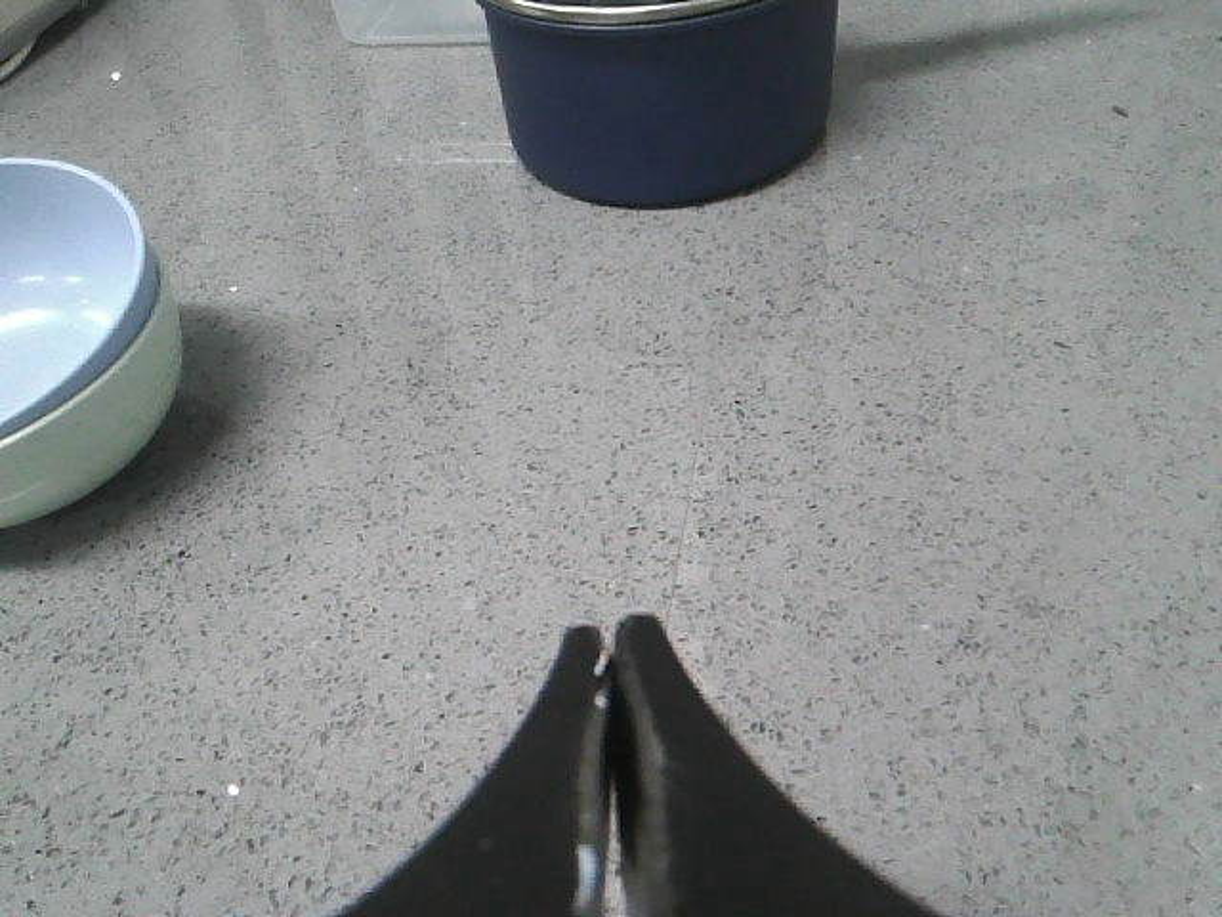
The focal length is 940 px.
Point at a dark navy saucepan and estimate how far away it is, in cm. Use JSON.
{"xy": [669, 104], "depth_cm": 38.9}
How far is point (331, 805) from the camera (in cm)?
25.0
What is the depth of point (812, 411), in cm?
33.0
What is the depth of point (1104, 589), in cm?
26.9
